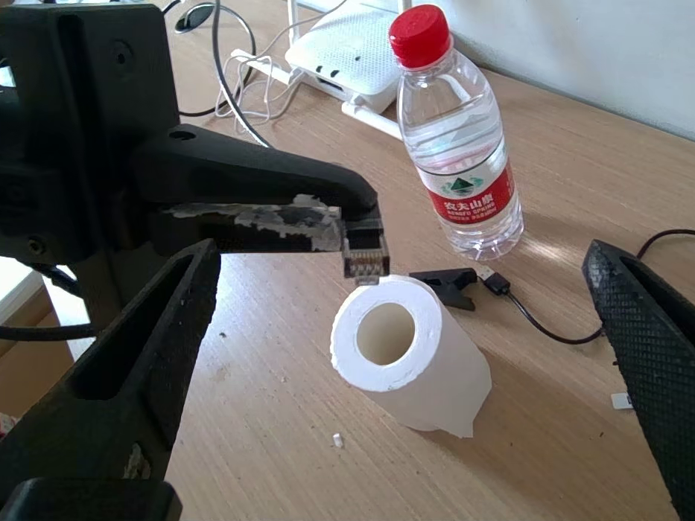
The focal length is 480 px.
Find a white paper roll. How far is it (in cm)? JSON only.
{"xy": [401, 350], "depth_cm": 30.0}
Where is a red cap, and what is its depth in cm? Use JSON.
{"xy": [421, 38], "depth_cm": 27.6}
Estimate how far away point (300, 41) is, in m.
0.657
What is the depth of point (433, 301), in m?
0.292
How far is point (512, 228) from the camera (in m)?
0.396
